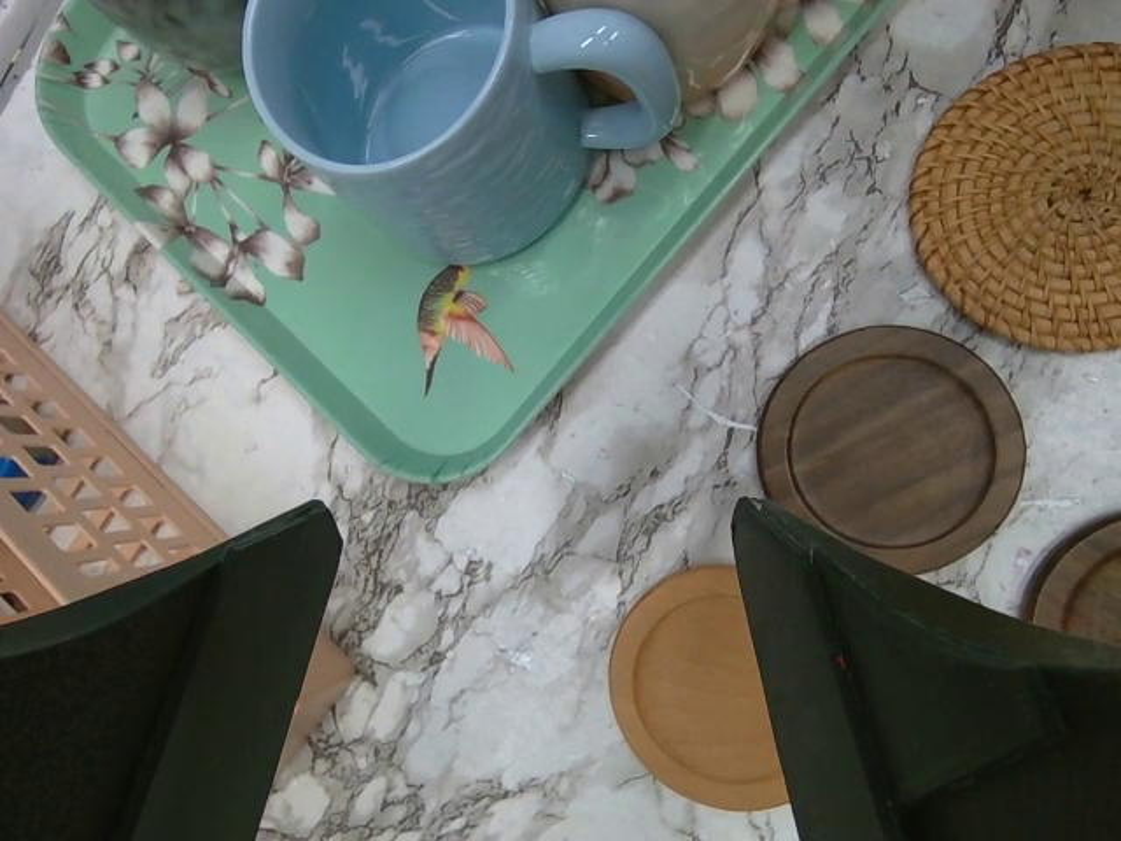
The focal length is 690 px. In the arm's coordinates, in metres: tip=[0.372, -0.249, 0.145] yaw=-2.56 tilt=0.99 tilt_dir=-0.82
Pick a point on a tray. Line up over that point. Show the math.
Tray: at (324, 296)
Where the gripper would land: (625, 506)
Offset right in the image: about -0.131 m
Offset up in the image: about 0.092 m
Image right, in the arm's axes = (cos(yaw), sin(yaw)) = (cos(-2.56), sin(-2.56)) = (-0.836, -0.549)
Image up, in the arm's axes = (-sin(yaw), cos(yaw)) = (0.549, -0.836)
Move = offset right * image right + offset up * image up = -0.131 * (-0.836, -0.549) + 0.092 * (0.549, -0.836) = (0.160, -0.005) m
Target = tip + move = (0.372, -0.249) + (0.160, -0.005) = (0.532, -0.254) m
Length of the move = sqrt(0.160^2 + (-0.005)^2) = 0.160 m
Lined up to begin with (within 0.02 m)? 0.160 >= 0.02, so no
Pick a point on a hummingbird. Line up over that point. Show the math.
Hummingbird: at (449, 310)
Where the gripper would land: (625, 506)
Offset right in the image: about -0.072 m
Offset up in the image: about 0.081 m
Image right, in the arm's axes = (cos(yaw), sin(yaw)) = (cos(-2.56), sin(-2.56)) = (-0.836, -0.549)
Image up, in the arm's axes = (-sin(yaw), cos(yaw)) = (0.549, -0.836)
Move = offset right * image right + offset up * image up = -0.072 * (-0.836, -0.549) + 0.081 * (0.549, -0.836) = (0.105, -0.028) m
Target = tip + move = (0.372, -0.249) + (0.105, -0.028) = (0.477, -0.277) m
Length of the move = sqrt(0.105^2 + (-0.028)^2) = 0.109 m
Lined up to begin with (within 0.02 m)? 0.109 >= 0.02, so no
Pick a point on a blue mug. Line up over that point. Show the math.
Blue mug: at (438, 114)
Where the gripper would land: (625, 506)
Offset right in the image: about -0.075 m
Offset up in the image: about 0.166 m
Image right, in the arm's axes = (cos(yaw), sin(yaw)) = (cos(-2.56), sin(-2.56)) = (-0.836, -0.549)
Image up, in the arm's axes = (-sin(yaw), cos(yaw)) = (0.549, -0.836)
Move = offset right * image right + offset up * image up = -0.075 * (-0.836, -0.549) + 0.166 * (0.549, -0.836) = (0.154, -0.098) m
Target = tip + move = (0.372, -0.249) + (0.154, -0.098) = (0.526, -0.347) m
Length of the move = sqrt(0.154^2 + (-0.098)^2) = 0.183 m
Lined up to begin with (within 0.02 m)? 0.183 >= 0.02, so no
